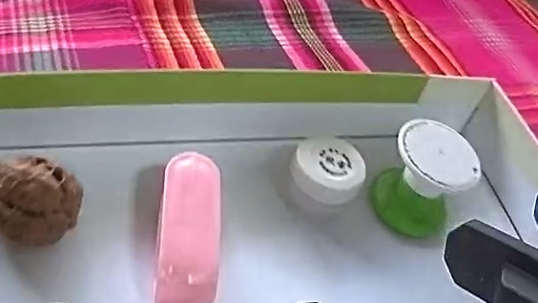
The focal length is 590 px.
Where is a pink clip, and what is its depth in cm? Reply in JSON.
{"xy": [187, 233], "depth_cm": 17.2}
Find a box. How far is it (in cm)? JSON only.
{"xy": [502, 117], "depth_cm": 22.7}
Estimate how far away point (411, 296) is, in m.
0.19
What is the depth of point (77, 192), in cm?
18.0
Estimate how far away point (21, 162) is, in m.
0.18
